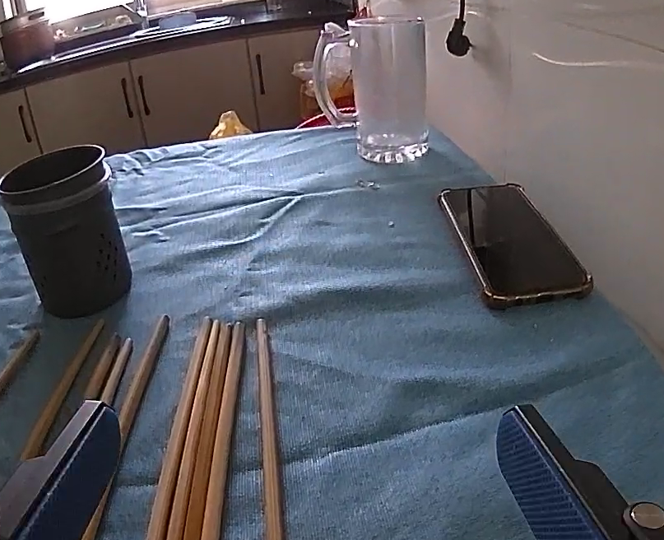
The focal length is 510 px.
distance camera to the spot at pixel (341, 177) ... 494 mm.
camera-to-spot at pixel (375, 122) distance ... 518 mm.
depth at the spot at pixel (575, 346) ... 271 mm.
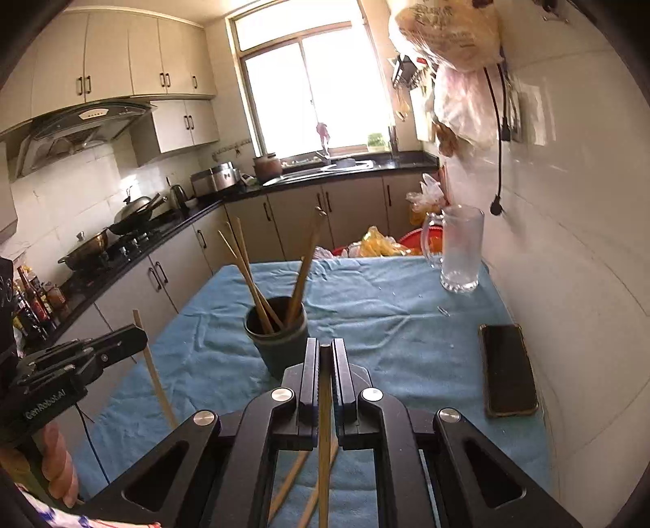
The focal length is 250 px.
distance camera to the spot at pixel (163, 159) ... 1528 mm.
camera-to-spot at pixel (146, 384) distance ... 356 mm.
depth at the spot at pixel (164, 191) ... 1638 mm.
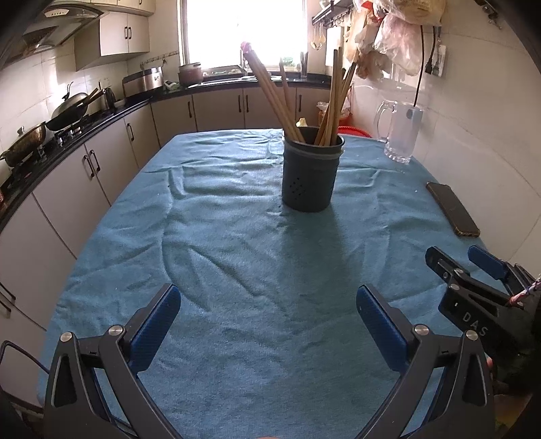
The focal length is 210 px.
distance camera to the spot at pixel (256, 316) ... 183 mm.
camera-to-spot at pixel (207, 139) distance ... 499 mm.
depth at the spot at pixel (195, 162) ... 402 mm.
